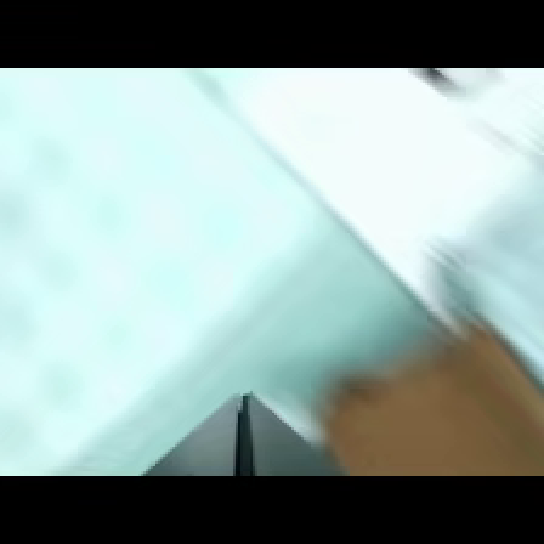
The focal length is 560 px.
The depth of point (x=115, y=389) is 0.56 metres.
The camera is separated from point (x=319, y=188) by 0.53 metres.
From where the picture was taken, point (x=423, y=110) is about 0.52 metres away.
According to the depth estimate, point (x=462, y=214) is 0.51 metres from the camera.
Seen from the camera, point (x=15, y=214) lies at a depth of 0.57 metres.
